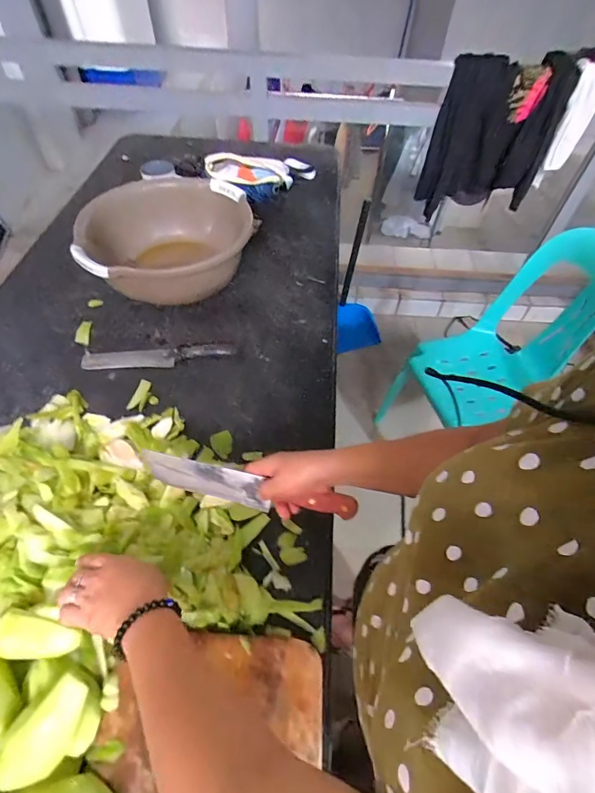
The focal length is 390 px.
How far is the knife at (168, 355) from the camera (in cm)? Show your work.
Edge pixels: (80, 362), (235, 353)
Physical size across the view ≈ 29.3 cm
Size in pixels = √((235 − 80)² + (362 − 353)²) = 155 px
Depth = focal length × physical size ÷ size in pixels = 390 × 29.3 ÷ 155 = 73.7 cm
